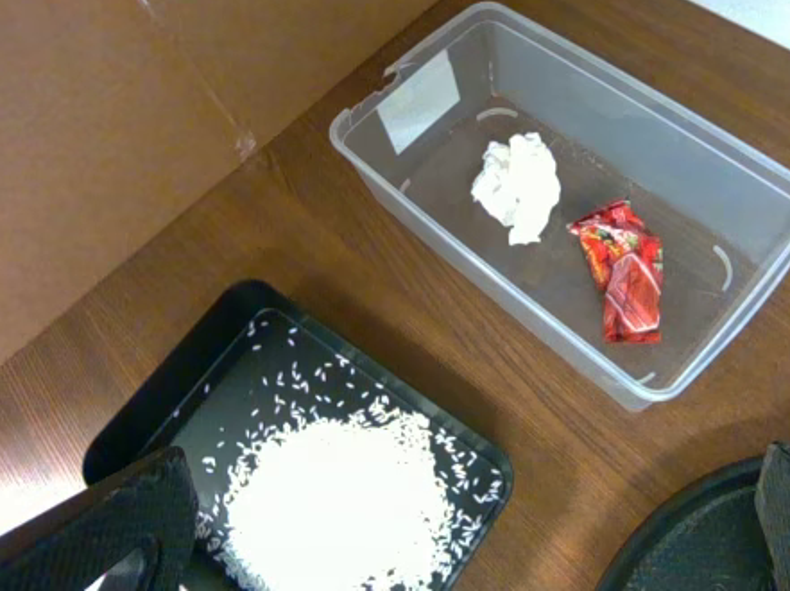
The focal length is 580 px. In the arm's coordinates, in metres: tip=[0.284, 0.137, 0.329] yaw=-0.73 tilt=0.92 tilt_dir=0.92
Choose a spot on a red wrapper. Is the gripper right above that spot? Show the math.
Red wrapper: pixel (620, 244)
Spot straight below the gripper: (532, 539)
Error right in the picture: about 0.074 m
Error up in the picture: about 0.203 m
Picture right, in the arm's axes = (cos(yaw), sin(yaw)) = (cos(-0.73), sin(-0.73)) = (0.745, -0.667)
Picture up, in the arm's axes = (-sin(yaw), cos(yaw)) = (0.667, 0.745)
Move = error right * picture right + error up * picture up = 0.074 * (0.745, -0.667) + 0.203 * (0.667, 0.745) = (0.191, 0.102) m
New position = tip + move = (0.284, 0.137) + (0.191, 0.102) = (0.475, 0.239) m
Distance to move = sqrt(0.191^2 + 0.102^2) = 0.217 m
Lined up (within 0.02 m)? 0.217 >= 0.02, so no
